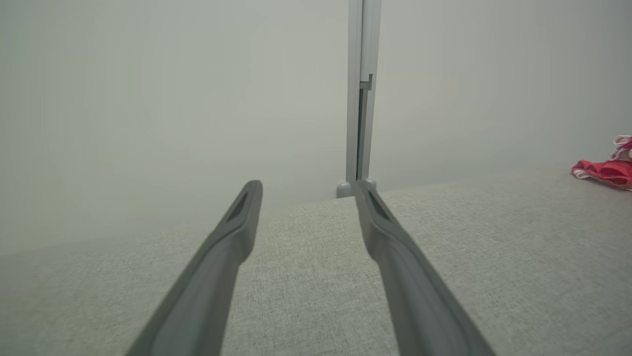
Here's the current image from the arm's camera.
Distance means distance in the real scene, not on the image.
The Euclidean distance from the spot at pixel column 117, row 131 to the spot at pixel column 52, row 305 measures 402 mm.
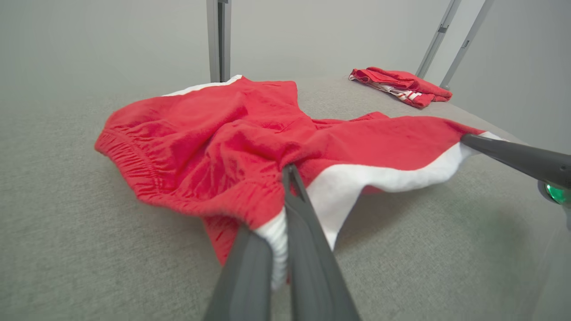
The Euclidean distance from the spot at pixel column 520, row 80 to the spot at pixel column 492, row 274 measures 1288 mm.
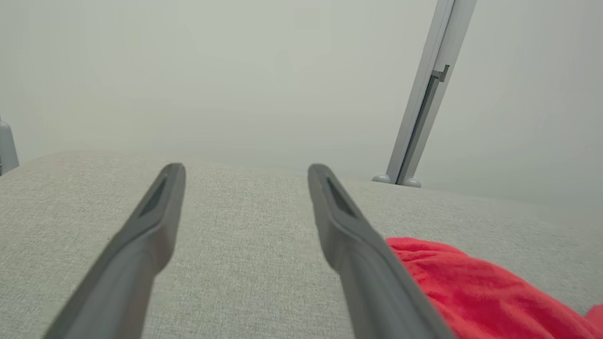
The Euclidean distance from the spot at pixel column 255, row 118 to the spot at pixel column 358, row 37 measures 281 mm.
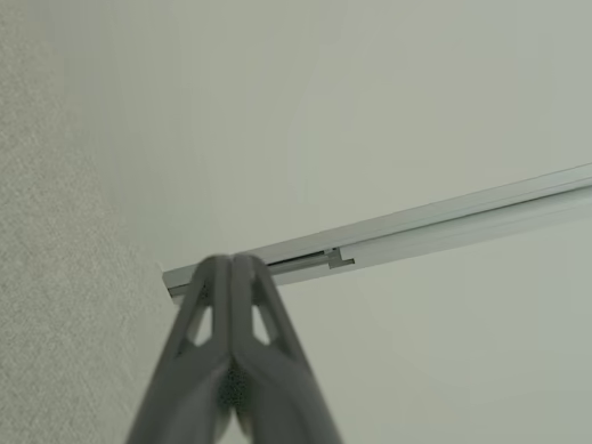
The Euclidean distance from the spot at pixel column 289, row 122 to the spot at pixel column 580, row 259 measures 419 mm.
